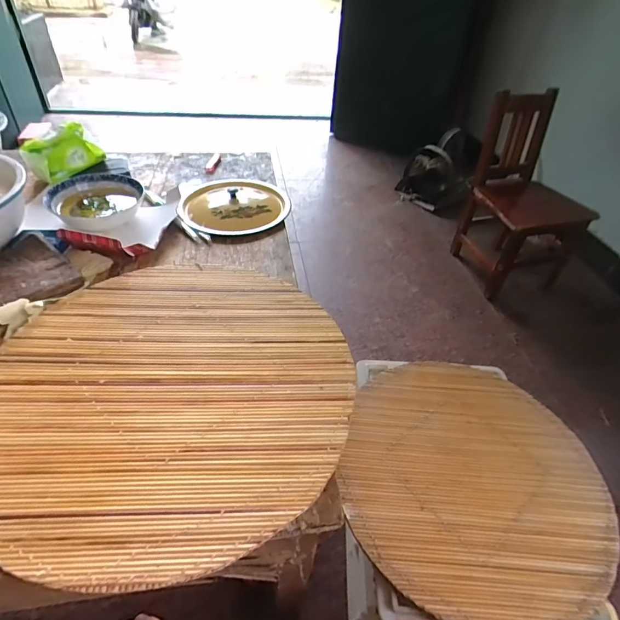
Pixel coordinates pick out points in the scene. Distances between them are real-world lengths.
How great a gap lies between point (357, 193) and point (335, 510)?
5.480 ft

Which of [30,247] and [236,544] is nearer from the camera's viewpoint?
[236,544]

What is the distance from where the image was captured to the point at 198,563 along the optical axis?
0.357 metres

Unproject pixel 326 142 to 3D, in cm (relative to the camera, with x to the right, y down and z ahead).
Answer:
(8.9, -92.9, 220.5)

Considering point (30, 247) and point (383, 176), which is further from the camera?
point (383, 176)

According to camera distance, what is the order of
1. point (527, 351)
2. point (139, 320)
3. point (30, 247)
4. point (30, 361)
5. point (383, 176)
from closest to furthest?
point (30, 361), point (139, 320), point (30, 247), point (527, 351), point (383, 176)

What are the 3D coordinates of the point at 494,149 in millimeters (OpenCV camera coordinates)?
(586, -510, 1267)

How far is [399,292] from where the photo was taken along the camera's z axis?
1.337 m

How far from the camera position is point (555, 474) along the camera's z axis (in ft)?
2.152

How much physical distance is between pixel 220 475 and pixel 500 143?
1.286 meters

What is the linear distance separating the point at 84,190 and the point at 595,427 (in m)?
1.303

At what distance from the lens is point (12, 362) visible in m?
0.505

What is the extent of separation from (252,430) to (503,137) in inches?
47.97

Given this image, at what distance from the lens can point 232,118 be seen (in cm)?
249.8

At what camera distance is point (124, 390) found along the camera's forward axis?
0.487m

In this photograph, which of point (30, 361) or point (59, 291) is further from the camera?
point (59, 291)

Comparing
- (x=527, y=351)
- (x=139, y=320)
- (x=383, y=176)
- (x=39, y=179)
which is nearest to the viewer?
(x=139, y=320)

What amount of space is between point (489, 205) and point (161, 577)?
3.951 ft

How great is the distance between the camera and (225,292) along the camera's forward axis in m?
0.626

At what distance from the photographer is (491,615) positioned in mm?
511

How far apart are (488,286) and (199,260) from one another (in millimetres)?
960

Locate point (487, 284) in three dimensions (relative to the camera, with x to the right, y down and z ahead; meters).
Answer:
(0.571, -0.082, 1.280)

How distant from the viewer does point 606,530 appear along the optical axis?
595mm
